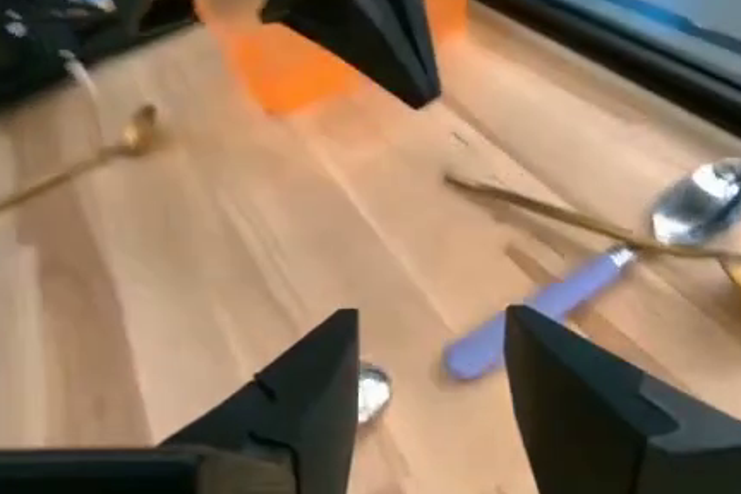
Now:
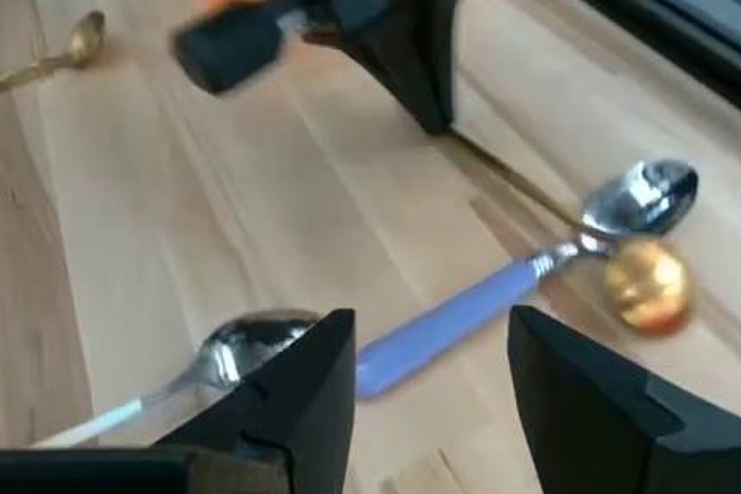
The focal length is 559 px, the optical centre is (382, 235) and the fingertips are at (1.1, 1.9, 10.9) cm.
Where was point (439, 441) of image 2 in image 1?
[497, 477]
